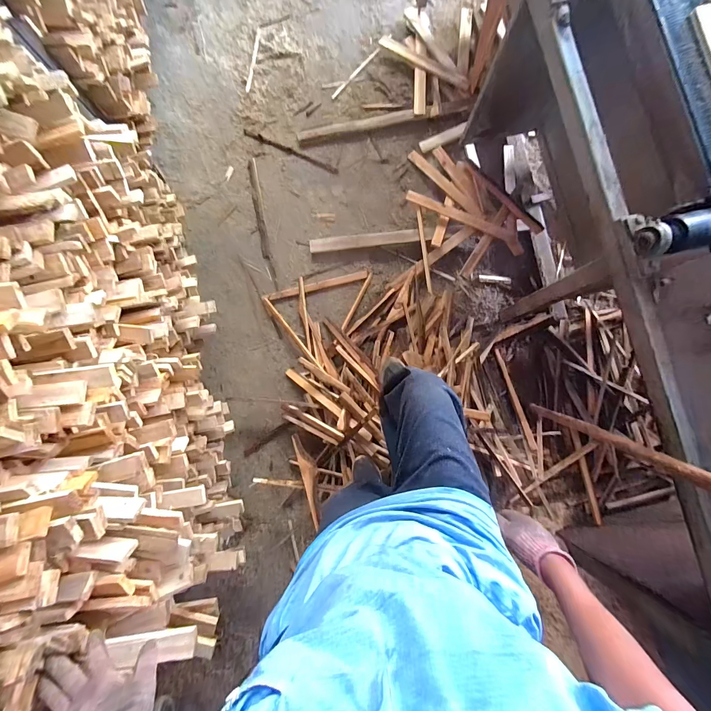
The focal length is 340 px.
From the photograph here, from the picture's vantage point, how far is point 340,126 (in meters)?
1.62

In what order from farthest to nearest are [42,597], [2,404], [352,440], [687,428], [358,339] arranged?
[358,339]
[352,440]
[687,428]
[2,404]
[42,597]

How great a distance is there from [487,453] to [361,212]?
1205mm

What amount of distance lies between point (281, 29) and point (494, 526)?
227.4 cm

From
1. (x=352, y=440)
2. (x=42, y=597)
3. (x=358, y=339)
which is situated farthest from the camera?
(x=358, y=339)

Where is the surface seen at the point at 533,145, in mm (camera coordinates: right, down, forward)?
(830, -979, 1567)

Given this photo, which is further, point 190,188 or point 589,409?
point 190,188

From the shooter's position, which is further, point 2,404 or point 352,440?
point 352,440

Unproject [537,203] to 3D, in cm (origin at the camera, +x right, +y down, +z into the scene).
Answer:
(82.2, -68.7, 151.4)

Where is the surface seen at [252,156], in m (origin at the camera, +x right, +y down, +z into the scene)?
(-0.496, -0.953, 1.612)

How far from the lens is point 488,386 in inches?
57.91

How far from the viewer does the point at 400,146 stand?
5.285 ft

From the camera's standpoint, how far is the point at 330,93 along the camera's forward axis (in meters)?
1.63

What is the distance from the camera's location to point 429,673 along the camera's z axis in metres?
0.23

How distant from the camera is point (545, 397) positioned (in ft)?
4.92

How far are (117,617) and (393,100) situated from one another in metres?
2.09

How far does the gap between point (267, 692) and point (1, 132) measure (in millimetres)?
1010

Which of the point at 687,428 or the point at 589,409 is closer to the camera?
the point at 687,428

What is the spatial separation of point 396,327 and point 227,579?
1.24m

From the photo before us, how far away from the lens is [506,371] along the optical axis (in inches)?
58.75

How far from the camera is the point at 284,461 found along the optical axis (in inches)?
57.12

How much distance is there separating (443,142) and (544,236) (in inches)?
25.57

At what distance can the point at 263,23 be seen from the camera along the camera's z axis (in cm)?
167.2
